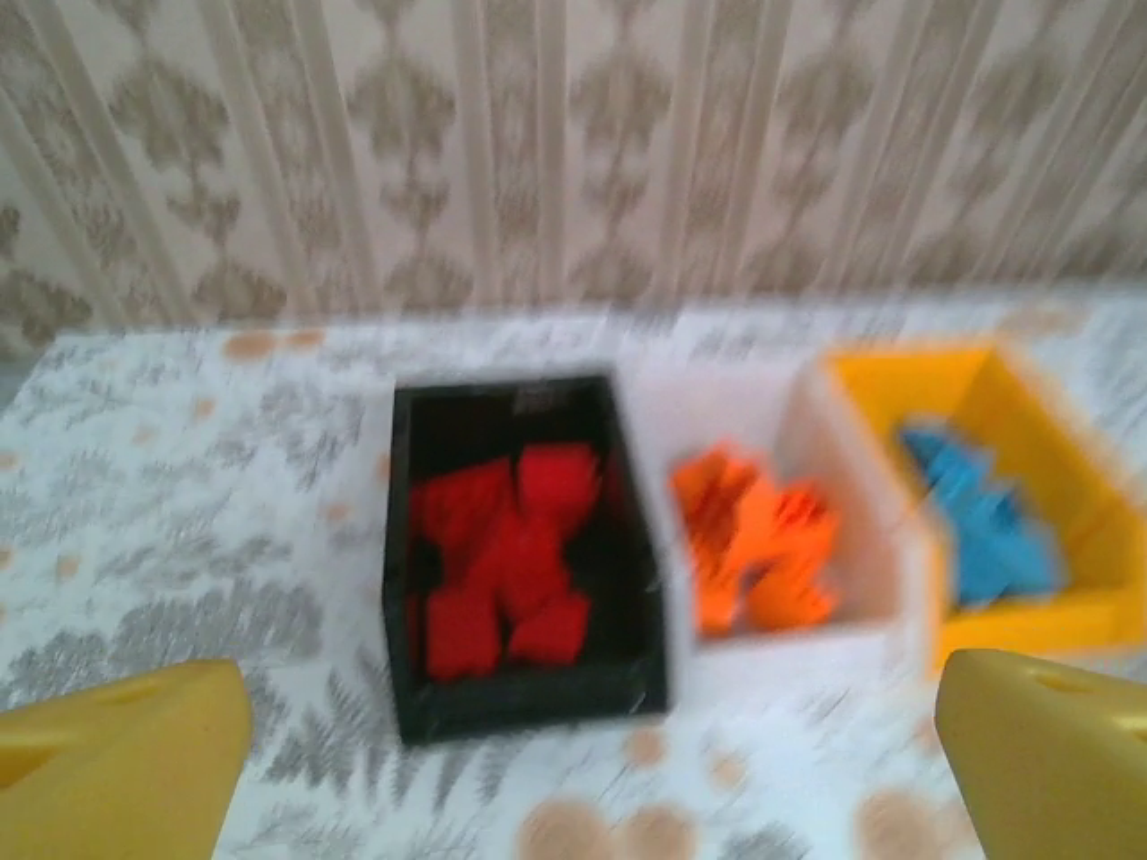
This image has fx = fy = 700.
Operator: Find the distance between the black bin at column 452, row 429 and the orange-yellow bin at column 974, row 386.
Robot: about 31.8 cm
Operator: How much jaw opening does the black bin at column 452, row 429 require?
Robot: about 11.7 cm
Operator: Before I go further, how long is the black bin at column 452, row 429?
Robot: about 17.6 cm
